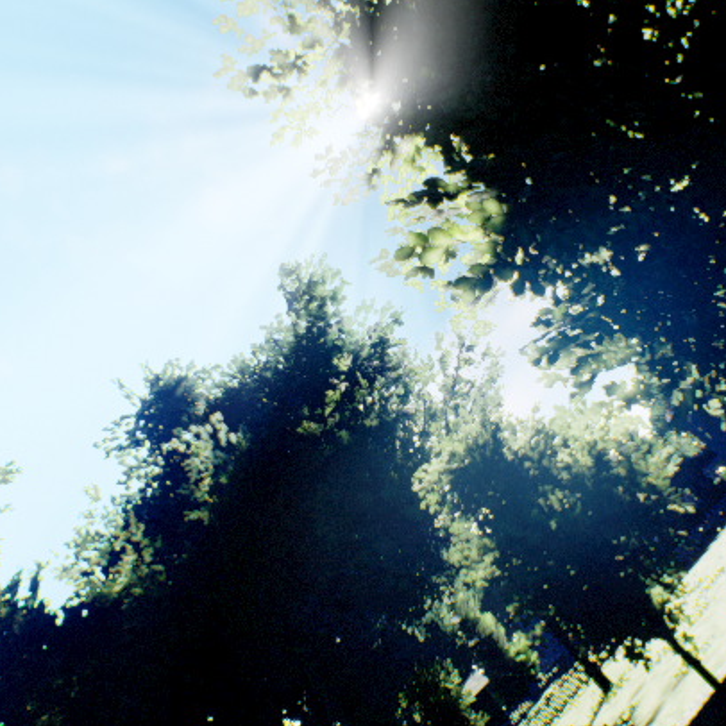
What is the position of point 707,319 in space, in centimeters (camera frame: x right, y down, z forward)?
(250, -32, 393)

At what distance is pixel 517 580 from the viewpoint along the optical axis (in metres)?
10.4

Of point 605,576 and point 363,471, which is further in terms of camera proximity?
point 363,471

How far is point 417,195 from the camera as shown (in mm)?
3322

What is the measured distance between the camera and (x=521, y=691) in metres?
62.6

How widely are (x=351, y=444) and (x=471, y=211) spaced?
25.1m

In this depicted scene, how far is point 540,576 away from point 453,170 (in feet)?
31.0

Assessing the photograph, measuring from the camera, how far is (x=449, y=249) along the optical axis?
552 cm

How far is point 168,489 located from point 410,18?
40521 mm

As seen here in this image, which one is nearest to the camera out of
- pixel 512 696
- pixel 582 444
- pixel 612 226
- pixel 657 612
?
pixel 612 226

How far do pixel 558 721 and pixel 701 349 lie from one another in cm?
3742

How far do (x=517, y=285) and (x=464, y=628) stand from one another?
70.9 metres

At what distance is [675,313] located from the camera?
3.69 m

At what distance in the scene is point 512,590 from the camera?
33.7 ft

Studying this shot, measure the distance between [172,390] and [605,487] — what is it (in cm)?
3633

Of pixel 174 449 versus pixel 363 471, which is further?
pixel 174 449

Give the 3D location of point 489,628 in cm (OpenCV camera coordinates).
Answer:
(1462, 3014, 6584)

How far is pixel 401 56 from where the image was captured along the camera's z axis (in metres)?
4.90

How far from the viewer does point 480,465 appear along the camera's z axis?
38.5 feet

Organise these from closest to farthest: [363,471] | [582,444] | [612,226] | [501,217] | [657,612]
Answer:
[501,217], [612,226], [582,444], [657,612], [363,471]

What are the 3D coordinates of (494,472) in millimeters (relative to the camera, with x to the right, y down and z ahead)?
(2712, 2219, 11581)

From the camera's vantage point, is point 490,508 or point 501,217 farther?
point 490,508

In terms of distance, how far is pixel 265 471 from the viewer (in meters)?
29.4
